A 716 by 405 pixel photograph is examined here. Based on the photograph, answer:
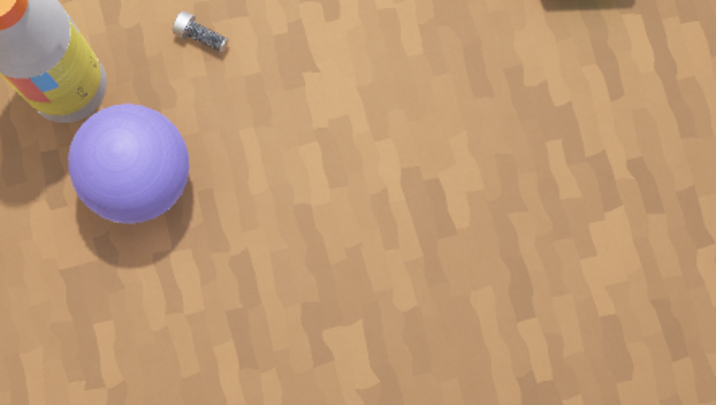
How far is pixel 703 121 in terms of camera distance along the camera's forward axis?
57.1 centimetres

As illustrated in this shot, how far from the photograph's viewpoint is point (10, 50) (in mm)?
459

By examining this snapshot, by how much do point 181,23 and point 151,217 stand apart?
0.12 metres

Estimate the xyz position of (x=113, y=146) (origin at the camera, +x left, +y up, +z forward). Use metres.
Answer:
(0.128, 0.030, 0.489)

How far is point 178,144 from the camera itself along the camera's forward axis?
0.51m

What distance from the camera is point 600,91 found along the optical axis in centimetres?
57.3

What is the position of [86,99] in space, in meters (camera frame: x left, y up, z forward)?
(0.158, 0.060, 0.542)

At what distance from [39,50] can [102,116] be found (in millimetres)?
51

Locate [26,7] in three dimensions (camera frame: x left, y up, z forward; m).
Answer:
(0.159, 0.094, 0.447)

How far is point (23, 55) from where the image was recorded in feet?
1.52

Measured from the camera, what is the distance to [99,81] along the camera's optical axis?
21.63 inches

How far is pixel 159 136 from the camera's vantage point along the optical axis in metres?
0.50

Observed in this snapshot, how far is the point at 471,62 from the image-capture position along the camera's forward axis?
57.5 centimetres

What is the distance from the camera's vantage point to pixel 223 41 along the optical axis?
1.839 feet
